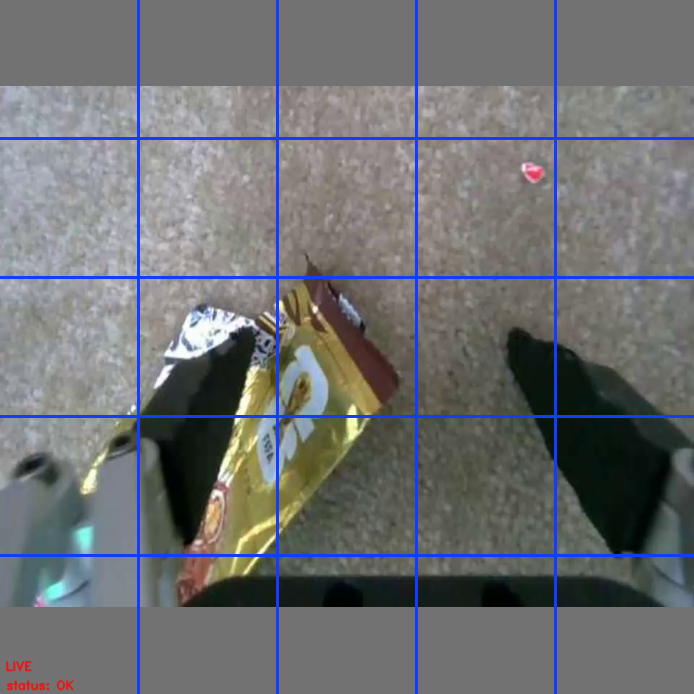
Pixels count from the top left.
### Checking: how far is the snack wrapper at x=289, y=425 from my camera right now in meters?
It's about 0.112 m away.

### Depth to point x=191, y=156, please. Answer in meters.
0.135 m, roughly.

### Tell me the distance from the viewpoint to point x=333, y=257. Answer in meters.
Roughly 0.126 m from the viewpoint.

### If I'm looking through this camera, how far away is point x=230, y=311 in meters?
Estimated at 0.131 m.

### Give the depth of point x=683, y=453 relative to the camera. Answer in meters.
About 0.069 m from the camera.

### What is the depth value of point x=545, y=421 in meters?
Around 0.102 m.

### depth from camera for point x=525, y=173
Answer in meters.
Depth: 0.116 m.

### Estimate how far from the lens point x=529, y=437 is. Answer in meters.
0.115 m.

